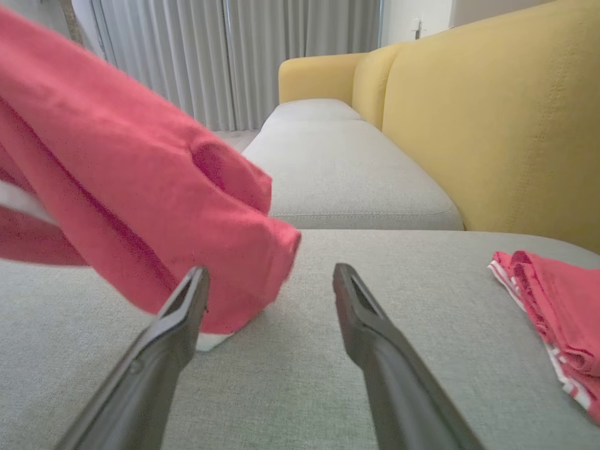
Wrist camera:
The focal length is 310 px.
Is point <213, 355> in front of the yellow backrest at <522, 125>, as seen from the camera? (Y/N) Y
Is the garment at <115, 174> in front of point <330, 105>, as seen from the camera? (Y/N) Y
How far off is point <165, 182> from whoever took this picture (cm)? 18.9cm
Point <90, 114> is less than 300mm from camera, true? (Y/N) Y
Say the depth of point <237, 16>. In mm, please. 3257mm
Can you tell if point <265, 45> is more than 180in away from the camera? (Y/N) N
